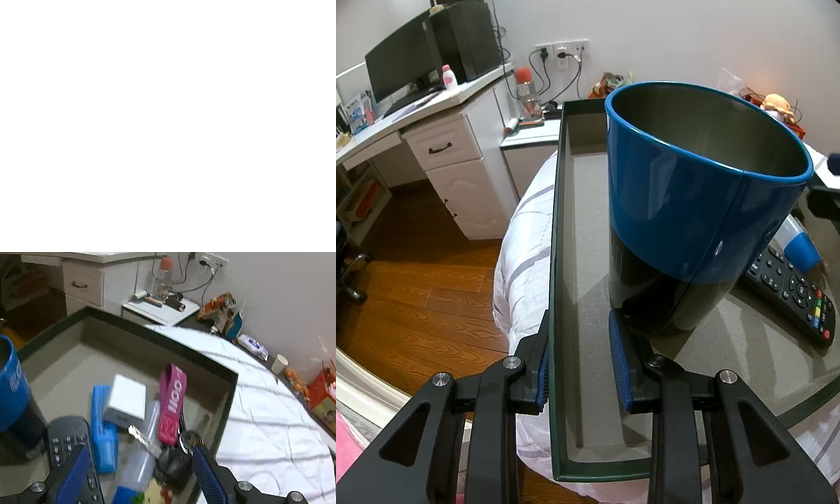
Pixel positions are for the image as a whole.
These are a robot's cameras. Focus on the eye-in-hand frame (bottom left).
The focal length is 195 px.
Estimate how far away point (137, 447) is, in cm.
17.9
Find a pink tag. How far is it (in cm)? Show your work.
Location: (171, 400)
Endpoints: (159, 403), (182, 406)
Size in the image = sqrt((182 - 159)^2 + (406 - 403)^2) = 23 px
Real size ≈ 2.5 cm
Depth = focal length * real size / size in the image = 195 * 2.5 / 23 = 21.2 cm
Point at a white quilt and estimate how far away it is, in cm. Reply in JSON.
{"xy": [269, 451], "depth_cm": 21.7}
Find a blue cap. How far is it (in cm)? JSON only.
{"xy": [124, 503], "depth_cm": 14.5}
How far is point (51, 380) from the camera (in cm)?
23.6
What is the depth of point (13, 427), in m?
0.125
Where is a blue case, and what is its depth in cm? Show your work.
Location: (102, 428)
Endpoints: (91, 430), (117, 428)
Size in the image = sqrt((117 - 91)^2 + (430 - 428)^2) = 26 px
Real size ≈ 2.6 cm
Depth = focal length * real size / size in the image = 195 * 2.6 / 26 = 19.5 cm
